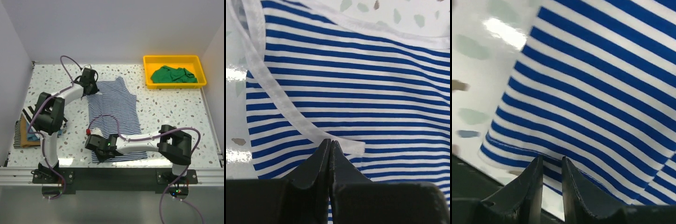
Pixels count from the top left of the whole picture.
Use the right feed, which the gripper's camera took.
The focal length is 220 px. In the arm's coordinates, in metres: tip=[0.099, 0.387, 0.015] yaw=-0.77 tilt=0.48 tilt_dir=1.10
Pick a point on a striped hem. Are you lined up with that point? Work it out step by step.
Striped hem: at (515, 150)
Where the gripper would land: (552, 159)
Error right in the image: about -0.026 m
Error up in the image: about 0.005 m
Image right, in the arm's axes = (cos(yaw), sin(yaw)) = (cos(-0.77), sin(-0.77)) = (0.718, -0.696)
Image up, in the arm's axes = (-sin(yaw), cos(yaw)) = (0.696, 0.718)
Move = error right * image right + error up * image up = -0.026 * (0.718, -0.696) + 0.005 * (0.696, 0.718) = (-0.015, 0.022) m
Target = tip + move = (0.099, 0.387) + (-0.015, 0.022) = (0.084, 0.409) m
Distance to move = sqrt((-0.015)^2 + 0.022^2) = 0.027 m
Lined up (within 0.02 m)? 0.027 >= 0.02, so no
